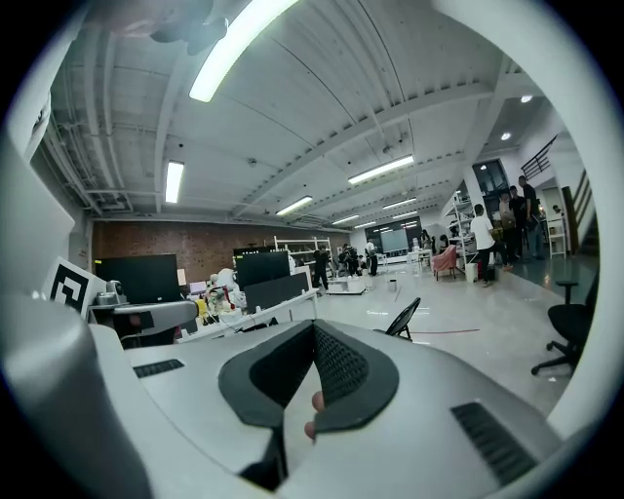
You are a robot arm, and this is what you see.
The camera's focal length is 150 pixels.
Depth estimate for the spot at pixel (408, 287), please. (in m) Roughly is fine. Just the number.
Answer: 3.4
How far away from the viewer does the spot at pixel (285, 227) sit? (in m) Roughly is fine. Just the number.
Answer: 5.3
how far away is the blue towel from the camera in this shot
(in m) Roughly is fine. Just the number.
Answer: not in frame
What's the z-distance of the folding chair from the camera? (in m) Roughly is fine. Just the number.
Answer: 0.7
